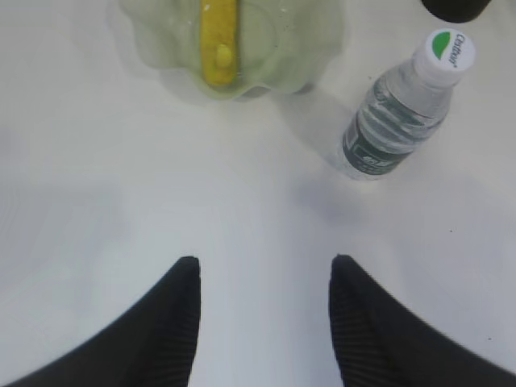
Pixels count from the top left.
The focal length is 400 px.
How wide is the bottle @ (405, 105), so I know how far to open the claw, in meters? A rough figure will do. 0.06 metres
